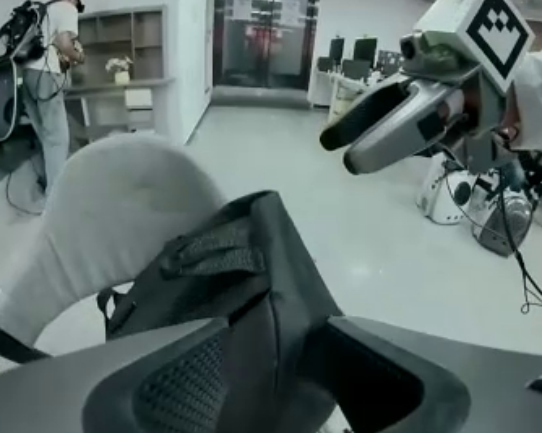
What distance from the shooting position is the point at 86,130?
1841 mm

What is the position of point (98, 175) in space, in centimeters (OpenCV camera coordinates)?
(-28.8, -6.4, 35.8)

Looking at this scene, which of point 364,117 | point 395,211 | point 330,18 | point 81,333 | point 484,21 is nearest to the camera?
point 484,21

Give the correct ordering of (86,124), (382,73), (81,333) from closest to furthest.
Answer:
(81,333) → (86,124) → (382,73)

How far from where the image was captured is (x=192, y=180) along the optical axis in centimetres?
38.0

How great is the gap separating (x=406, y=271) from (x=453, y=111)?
128.9 centimetres

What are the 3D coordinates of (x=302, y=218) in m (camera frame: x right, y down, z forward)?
(0.203, 0.012, 1.561)

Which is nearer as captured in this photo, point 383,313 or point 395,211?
point 383,313

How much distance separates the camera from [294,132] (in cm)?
298.8

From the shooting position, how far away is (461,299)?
1.049 m

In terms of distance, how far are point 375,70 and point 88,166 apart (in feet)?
9.432

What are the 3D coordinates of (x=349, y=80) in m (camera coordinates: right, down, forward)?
(0.975, -1.699, 2.687)

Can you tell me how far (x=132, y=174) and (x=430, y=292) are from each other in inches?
53.49

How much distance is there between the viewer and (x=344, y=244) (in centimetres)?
138.1

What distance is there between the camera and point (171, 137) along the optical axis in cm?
210.3

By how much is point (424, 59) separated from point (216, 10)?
4688mm

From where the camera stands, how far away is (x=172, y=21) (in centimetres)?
152.4

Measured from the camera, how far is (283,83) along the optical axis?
13.413 feet

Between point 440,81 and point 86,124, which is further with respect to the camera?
point 86,124

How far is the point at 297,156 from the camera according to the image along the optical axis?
2.359 meters

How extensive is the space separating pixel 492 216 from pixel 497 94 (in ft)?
5.717

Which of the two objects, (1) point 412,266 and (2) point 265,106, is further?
(2) point 265,106

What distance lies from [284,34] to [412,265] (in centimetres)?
419.2
